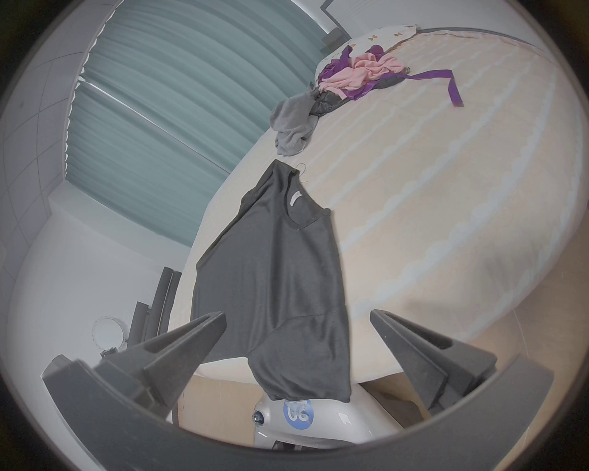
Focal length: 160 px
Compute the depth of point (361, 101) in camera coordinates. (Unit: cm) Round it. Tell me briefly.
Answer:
The range from the camera to point (361, 101) is 32 cm.
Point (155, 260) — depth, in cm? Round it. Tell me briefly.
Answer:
From where the picture was taken, point (155, 260) is about 190 cm away.
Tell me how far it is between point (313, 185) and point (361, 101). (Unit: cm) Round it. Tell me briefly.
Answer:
The vector from point (313, 185) to point (361, 101) has a length of 29 cm.
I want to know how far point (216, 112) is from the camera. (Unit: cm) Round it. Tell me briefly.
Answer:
The camera sees point (216, 112) at a depth of 118 cm.
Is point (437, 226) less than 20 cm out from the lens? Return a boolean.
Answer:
true
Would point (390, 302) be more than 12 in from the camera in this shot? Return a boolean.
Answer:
false
